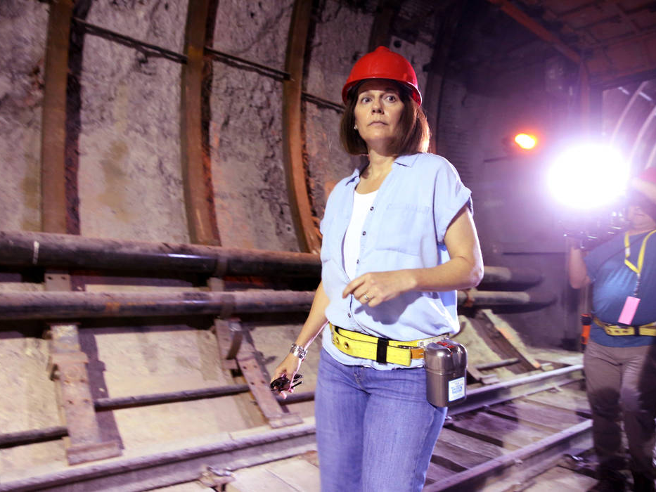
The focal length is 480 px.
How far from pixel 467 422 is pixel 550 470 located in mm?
722

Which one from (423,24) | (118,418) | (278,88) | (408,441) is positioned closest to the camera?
(408,441)

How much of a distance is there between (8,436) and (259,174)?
3.04m

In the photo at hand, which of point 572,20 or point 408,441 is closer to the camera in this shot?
point 408,441

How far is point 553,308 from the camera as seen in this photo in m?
6.45

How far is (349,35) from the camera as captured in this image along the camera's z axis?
5600mm

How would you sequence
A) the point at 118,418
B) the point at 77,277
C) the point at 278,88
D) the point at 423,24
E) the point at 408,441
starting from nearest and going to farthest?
1. the point at 408,441
2. the point at 118,418
3. the point at 77,277
4. the point at 278,88
5. the point at 423,24

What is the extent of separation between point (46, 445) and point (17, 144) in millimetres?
2153

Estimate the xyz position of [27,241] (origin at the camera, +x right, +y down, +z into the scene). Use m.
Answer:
(-1.80, -0.03, 2.86)

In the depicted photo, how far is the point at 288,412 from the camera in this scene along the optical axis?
10.7 feet

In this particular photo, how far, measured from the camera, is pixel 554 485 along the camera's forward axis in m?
2.89

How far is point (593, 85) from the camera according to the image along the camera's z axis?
612cm

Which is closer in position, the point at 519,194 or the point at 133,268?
the point at 133,268

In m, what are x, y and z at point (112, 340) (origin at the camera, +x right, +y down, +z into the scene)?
(-1.42, 0.62, 3.15)

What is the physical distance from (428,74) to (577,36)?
5.90 ft

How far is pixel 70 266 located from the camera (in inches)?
123

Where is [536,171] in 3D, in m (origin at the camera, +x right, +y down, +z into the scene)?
(2.88, -1.02, 6.57)

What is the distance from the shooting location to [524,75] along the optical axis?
22.0 ft

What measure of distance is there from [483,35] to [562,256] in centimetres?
328

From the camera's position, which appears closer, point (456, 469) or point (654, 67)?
point (456, 469)

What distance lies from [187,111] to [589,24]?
4583 mm

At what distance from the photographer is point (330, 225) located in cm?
163

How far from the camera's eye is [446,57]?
21.1 ft
